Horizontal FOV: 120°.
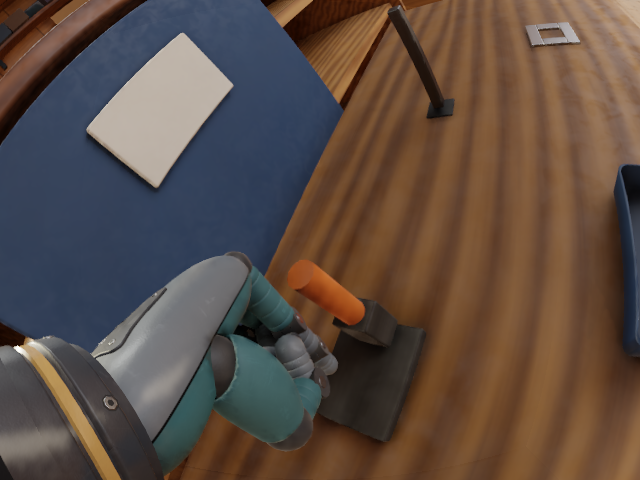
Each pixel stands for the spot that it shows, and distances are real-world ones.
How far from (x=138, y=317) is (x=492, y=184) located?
321mm

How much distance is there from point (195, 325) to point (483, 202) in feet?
0.945

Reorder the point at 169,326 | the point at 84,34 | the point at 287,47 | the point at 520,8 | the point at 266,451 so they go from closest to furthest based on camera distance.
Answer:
the point at 169,326, the point at 266,451, the point at 84,34, the point at 520,8, the point at 287,47

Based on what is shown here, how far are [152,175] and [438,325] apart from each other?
1.425 feet

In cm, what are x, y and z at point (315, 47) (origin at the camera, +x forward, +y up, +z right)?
(138.8, 101.5, -2.4)

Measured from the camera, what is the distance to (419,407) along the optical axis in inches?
8.41

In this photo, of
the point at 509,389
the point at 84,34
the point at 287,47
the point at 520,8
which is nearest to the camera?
the point at 509,389

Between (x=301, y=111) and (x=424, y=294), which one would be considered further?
(x=301, y=111)

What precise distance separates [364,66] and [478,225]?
184.3cm

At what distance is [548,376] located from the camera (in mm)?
167

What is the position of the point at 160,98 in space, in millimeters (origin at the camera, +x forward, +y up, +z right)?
(407, 227, -256)

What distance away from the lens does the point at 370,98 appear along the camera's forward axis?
1.657ft

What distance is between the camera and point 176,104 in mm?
431

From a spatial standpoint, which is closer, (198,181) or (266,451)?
(266,451)

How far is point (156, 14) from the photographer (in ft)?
1.242

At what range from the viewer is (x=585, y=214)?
8.05 inches

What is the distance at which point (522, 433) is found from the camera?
156 millimetres

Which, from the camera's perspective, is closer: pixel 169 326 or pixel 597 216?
pixel 169 326

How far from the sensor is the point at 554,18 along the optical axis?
0.345m

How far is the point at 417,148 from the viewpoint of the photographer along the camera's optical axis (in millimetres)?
372

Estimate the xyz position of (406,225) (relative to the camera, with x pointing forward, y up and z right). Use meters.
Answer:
(0.320, 0.016, 0.093)

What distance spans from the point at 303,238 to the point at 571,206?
319 millimetres

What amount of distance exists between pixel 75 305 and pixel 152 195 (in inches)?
8.22
